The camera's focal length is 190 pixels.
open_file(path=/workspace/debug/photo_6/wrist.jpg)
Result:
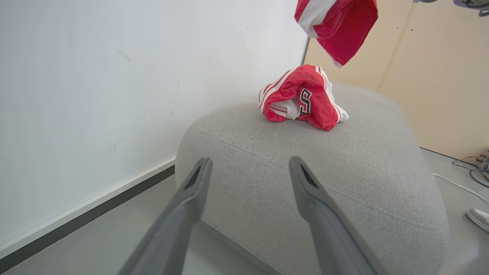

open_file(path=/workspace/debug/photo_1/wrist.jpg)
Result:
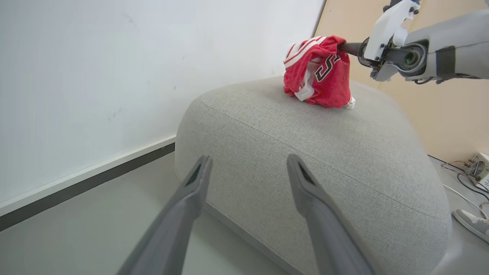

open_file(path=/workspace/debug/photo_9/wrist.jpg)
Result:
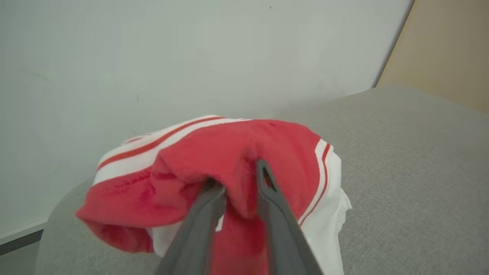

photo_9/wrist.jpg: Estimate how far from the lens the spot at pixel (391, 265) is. Close to 149 mm.
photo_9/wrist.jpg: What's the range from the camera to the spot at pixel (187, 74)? Roughly 436 mm.
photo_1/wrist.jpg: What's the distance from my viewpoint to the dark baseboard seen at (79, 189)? It's about 484 mm away.
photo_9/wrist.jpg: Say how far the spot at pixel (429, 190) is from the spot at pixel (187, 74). Estimated: 470 mm.
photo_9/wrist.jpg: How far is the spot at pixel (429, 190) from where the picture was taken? It's roughly 207 mm from the lens.
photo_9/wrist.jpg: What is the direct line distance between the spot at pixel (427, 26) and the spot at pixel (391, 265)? 971 mm or so.
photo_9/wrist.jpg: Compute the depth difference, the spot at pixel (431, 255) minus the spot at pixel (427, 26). I'd say -513 mm.
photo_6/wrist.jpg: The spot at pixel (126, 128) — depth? It's about 540 mm away.
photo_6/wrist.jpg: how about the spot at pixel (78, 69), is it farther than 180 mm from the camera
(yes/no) yes
